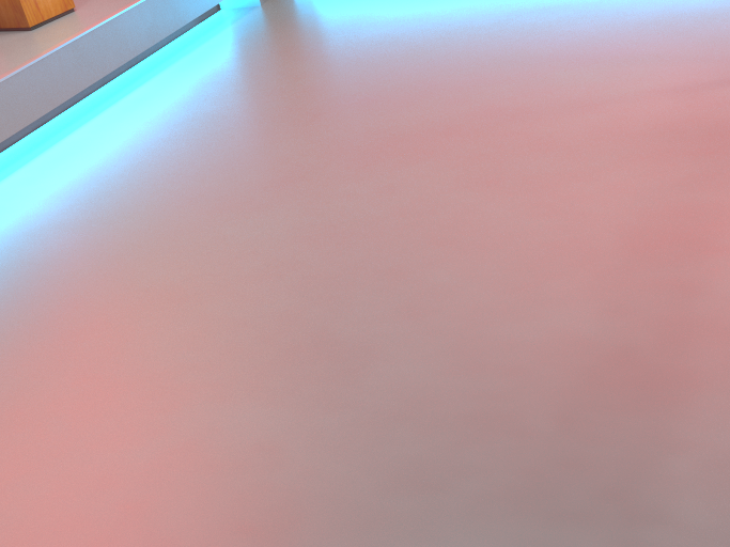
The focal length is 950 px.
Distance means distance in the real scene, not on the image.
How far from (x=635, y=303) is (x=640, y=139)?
2.09 ft

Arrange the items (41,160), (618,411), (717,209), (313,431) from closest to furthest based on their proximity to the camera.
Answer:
1. (618,411)
2. (313,431)
3. (717,209)
4. (41,160)

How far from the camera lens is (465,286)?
1.68 m

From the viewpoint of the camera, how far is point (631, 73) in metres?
2.39

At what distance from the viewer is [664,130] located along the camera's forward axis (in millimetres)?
2064

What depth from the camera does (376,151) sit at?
2.29 metres

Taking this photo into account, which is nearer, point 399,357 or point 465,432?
point 465,432

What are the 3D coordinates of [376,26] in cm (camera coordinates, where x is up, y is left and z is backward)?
(84, -4, -322)

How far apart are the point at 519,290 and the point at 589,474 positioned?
470 millimetres

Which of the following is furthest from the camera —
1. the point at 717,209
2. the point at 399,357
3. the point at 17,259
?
the point at 17,259

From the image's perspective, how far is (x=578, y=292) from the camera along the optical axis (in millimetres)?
1591

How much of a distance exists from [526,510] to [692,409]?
283 mm

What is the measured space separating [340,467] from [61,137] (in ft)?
6.27

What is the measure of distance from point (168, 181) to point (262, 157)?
245 millimetres

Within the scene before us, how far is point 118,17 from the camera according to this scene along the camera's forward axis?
3.04 m

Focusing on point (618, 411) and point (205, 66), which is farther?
point (205, 66)

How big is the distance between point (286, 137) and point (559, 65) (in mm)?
748

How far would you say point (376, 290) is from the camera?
173 centimetres

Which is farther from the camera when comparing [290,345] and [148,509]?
[290,345]

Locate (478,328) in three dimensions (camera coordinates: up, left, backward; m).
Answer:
(-0.09, -0.19, -1.56)

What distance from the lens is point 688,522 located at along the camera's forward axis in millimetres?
1125

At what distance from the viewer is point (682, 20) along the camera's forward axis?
265 cm

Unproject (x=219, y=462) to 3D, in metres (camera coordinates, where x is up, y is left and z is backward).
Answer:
(-0.28, 0.21, -1.39)
